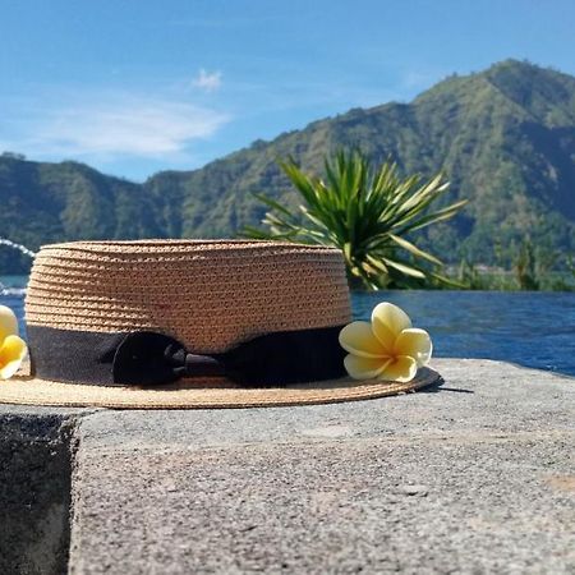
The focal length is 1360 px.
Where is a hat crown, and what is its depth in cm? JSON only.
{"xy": [189, 289], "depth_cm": 83.7}
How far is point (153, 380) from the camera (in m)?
0.83
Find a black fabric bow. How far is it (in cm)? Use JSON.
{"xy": [233, 362], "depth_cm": 83.4}
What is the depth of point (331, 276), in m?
0.88
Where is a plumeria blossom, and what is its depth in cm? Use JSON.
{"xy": [385, 346], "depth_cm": 86.4}
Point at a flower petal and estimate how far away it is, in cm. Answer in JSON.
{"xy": [360, 340], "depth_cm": 86.5}
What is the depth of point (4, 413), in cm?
73.7
